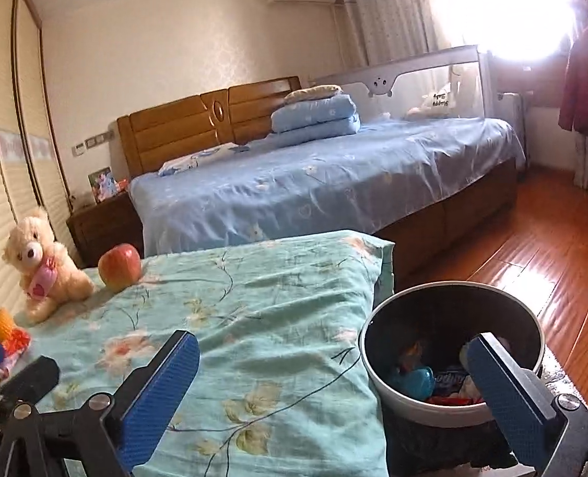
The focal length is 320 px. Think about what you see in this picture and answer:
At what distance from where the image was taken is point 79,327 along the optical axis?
1.495 feet

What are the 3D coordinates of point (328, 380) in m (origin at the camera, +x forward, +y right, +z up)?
(0.258, 0.028, -0.122)

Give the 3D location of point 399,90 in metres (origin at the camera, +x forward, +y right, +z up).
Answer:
(2.107, 0.755, 1.099)

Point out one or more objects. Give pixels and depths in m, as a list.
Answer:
- round trash bin [453, 398]: 0.298 m
- teal floral cloth [246, 351]: 0.324 m

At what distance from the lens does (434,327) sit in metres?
0.387

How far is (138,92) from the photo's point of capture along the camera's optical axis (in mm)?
2312

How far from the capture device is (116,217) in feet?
6.970

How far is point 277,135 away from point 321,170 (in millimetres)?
1209

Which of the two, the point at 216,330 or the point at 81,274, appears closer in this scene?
the point at 216,330

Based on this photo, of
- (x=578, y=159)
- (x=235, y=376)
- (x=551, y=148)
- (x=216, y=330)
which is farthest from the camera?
(x=551, y=148)

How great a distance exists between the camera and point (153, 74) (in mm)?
2333

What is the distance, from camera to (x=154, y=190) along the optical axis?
1.407 meters

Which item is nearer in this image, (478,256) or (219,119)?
(478,256)

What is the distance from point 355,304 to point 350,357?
0.090 m

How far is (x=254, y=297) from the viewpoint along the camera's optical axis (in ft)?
1.401

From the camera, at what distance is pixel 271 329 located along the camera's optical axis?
0.350m

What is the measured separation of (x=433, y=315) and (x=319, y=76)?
10.669 feet

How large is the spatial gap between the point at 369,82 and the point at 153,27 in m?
1.981
